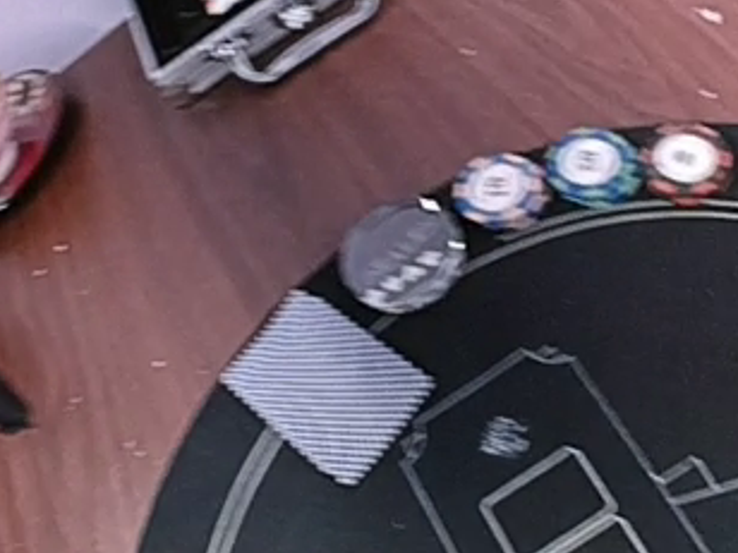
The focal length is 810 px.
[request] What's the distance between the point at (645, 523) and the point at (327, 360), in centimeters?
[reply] approximately 17.0 centimeters
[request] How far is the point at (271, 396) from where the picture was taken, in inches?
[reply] approximately 15.6 inches
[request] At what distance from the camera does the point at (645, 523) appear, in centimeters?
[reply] approximately 30.0 centimeters
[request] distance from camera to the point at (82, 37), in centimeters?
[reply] approximately 70.3 centimeters
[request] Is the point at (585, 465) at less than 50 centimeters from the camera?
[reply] yep
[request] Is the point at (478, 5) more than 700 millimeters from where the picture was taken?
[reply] nope
